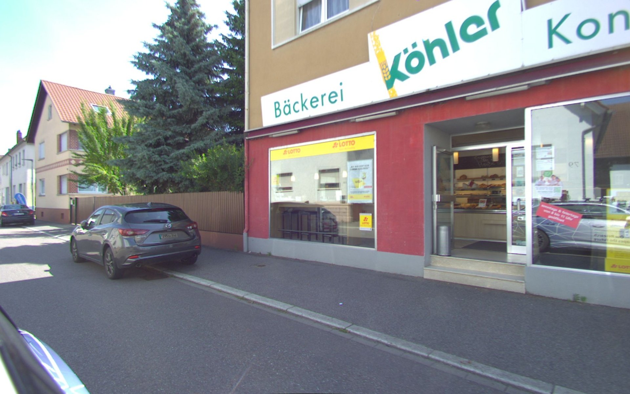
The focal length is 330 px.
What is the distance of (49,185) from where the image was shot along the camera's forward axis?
24487 millimetres

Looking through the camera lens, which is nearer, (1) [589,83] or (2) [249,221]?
(1) [589,83]

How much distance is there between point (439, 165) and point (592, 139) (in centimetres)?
376

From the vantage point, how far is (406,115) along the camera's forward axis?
19.5ft

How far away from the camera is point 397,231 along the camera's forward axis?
6.08 metres

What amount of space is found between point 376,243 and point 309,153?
2.48 m

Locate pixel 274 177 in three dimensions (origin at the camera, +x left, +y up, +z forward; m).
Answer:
(0.91, 0.46, 8.35)

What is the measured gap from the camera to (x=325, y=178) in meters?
10.4

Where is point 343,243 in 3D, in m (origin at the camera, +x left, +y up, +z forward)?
(-0.73, -1.03, 7.27)

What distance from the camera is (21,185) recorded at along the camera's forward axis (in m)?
32.1

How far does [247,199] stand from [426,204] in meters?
4.89

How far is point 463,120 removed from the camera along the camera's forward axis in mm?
5799

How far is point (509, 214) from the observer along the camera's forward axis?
7.47m

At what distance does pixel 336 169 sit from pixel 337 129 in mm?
3288

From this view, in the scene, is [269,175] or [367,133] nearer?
[367,133]

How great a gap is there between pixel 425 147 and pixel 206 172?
5.96m

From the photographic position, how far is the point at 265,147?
851cm

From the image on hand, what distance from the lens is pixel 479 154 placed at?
32.4 ft

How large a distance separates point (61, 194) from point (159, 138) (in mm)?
16789

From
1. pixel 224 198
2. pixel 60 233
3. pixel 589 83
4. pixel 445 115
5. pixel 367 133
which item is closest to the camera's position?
pixel 589 83

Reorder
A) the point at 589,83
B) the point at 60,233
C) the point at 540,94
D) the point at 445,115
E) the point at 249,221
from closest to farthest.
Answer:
the point at 589,83 < the point at 540,94 < the point at 445,115 < the point at 249,221 < the point at 60,233

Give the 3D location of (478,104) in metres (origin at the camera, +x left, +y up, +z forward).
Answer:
(-2.67, 1.41, 5.21)

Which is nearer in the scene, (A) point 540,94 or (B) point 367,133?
(A) point 540,94
